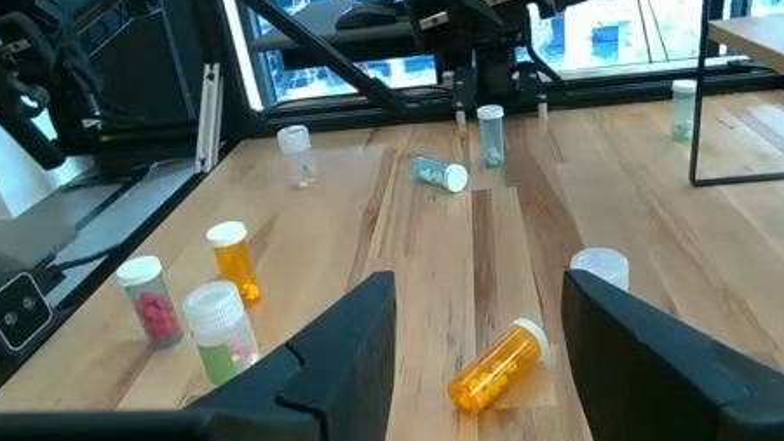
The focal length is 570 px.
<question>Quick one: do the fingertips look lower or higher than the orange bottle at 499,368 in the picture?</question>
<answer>higher</answer>
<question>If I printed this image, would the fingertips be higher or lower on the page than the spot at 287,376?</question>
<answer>higher</answer>
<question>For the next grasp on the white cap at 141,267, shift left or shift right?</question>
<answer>left</answer>
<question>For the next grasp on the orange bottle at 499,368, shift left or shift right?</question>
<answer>right</answer>
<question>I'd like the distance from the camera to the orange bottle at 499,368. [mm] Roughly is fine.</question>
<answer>317 mm</answer>
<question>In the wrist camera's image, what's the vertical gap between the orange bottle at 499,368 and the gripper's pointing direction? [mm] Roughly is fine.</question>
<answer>down 146 mm</answer>
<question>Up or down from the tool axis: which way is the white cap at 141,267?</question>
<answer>down</answer>
